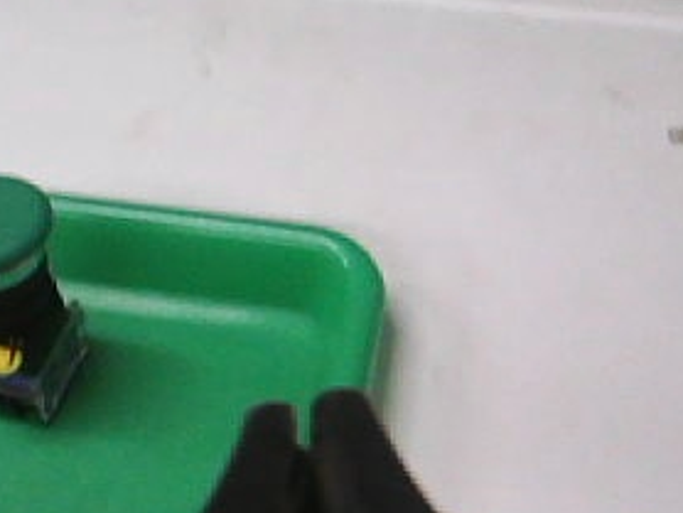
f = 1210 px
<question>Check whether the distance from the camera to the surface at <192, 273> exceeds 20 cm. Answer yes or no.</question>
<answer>yes</answer>
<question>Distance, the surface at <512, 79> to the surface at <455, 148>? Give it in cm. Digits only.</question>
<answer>5.0</answer>
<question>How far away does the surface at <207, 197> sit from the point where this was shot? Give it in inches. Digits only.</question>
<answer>18.3</answer>
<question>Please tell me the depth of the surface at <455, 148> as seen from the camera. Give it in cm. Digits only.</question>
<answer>48.6</answer>
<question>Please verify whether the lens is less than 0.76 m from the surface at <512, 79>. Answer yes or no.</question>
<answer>yes</answer>
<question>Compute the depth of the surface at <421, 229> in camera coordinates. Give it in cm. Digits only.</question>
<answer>45.6</answer>
